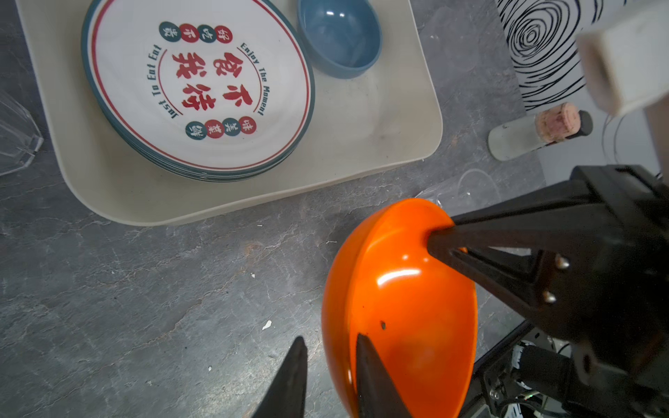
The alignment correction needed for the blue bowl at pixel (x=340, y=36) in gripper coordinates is 1.7 centimetres to the right and 14.8 centimetres up.
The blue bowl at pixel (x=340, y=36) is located 36.9 centimetres from the end effector's fingertips.
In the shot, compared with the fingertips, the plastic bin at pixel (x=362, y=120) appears higher.
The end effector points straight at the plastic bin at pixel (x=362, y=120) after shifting 4.8 centimetres to the right and 4.8 centimetres up.
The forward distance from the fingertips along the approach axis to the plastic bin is 29.9 centimetres.
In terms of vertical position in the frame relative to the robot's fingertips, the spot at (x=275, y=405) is further down.
